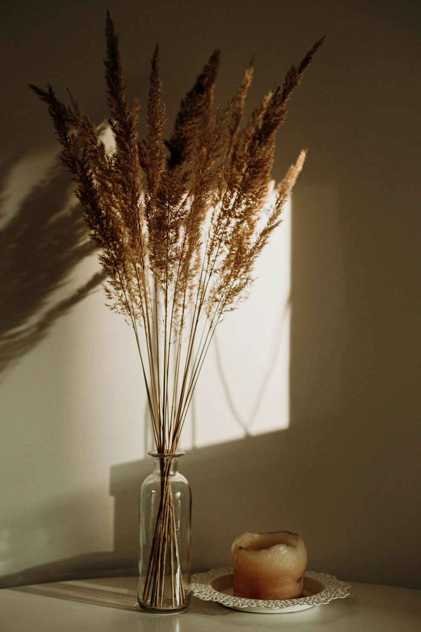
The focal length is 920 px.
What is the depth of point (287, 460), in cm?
130.4
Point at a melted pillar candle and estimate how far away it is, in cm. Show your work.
Position in the image: (269, 566)
Edge pixels: (234, 568), (306, 562)
Span in pixels = √((306 - 234)² + (568 - 562)²) = 72 px
Physical span ≈ 8.8 cm
Depth = focal length × physical span / span in pixels = 920 × 8.8 / 72 = 112.4 cm
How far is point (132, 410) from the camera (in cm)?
129.5
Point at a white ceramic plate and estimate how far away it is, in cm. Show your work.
Position in the image: (225, 596)
Edge pixels: (193, 590), (347, 594)
Span in pixels = √((347 - 193)² + (594 - 590)²) = 154 px
Physical span ≈ 19.6 cm
Depth = focal length × physical span / span in pixels = 920 × 19.6 / 154 = 117.1 cm
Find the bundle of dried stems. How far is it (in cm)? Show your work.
Position in the image: (178, 213)
Edge pixels: (155, 50), (170, 520)
Span in pixels = √((170 - 155)² + (520 - 50)²) = 470 px
Physical span ≈ 58.9 cm
Depth = focal length × physical span / span in pixels = 920 × 58.9 / 470 = 115.3 cm
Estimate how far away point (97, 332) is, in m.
1.289
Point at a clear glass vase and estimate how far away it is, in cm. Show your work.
Position in the image: (164, 538)
Edge pixels: (164, 611), (165, 454)
Span in pixels = √((165 - 164)² + (611 - 454)²) = 157 px
Physical span ≈ 19.4 cm
Depth = focal length × physical span / span in pixels = 920 × 19.4 / 157 = 113.7 cm
